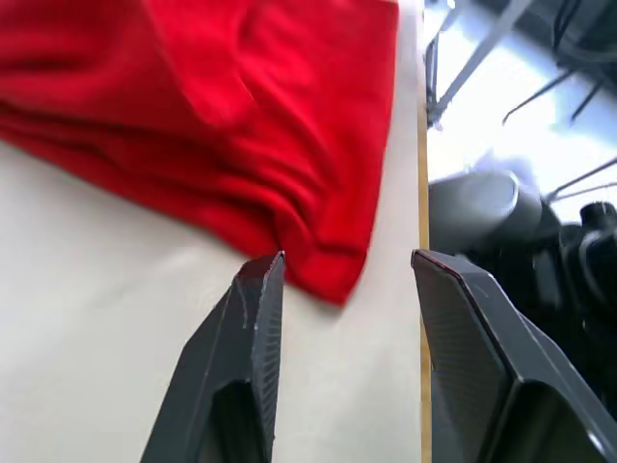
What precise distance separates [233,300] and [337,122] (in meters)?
0.15

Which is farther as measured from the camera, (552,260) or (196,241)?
(552,260)

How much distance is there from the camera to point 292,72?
0.692 feet

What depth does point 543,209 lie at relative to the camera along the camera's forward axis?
0.37 meters

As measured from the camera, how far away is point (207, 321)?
6.9 centimetres

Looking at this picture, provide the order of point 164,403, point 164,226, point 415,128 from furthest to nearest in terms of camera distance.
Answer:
point 415,128
point 164,226
point 164,403

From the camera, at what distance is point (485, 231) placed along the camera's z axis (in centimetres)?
37.2

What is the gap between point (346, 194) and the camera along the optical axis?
176 millimetres

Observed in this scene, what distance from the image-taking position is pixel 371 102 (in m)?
0.22

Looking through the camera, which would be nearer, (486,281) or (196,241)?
(486,281)

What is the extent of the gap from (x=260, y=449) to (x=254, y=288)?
0.091 feet

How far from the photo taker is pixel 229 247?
0.15 meters

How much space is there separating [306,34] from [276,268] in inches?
7.66

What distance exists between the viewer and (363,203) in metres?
0.17

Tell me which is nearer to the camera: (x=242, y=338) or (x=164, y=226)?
(x=242, y=338)

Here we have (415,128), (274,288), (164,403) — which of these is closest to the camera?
(164,403)

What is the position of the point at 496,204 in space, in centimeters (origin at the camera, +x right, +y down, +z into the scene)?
(18.3, -2.5, 36.8)

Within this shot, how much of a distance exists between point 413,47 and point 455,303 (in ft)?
0.89

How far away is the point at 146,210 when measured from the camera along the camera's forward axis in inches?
5.91

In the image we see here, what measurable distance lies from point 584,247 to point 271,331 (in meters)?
0.32

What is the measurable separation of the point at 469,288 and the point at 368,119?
155 mm

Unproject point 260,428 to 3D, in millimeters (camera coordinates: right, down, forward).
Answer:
(-8, 32, 61)

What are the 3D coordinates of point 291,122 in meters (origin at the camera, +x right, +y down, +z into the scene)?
(-0.008, -0.052, 0.183)
